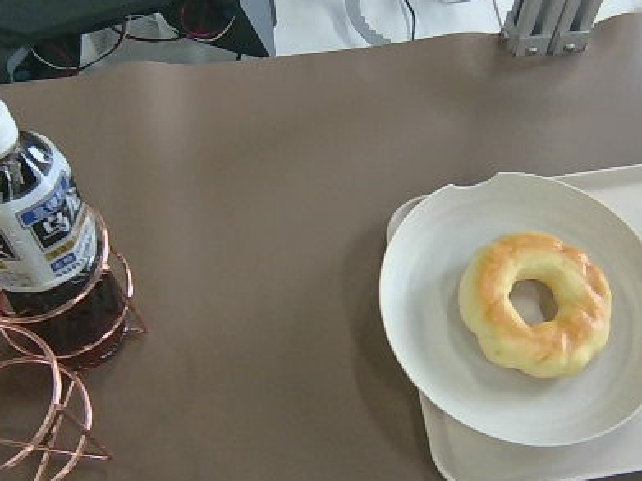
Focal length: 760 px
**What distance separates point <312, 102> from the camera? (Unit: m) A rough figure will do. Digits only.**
0.63

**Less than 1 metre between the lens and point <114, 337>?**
Yes.

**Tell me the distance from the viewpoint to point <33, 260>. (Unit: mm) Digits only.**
410

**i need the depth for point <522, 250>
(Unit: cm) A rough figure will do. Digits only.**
52

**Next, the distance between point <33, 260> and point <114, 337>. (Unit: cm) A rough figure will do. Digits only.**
11

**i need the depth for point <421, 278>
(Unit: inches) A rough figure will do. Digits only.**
21

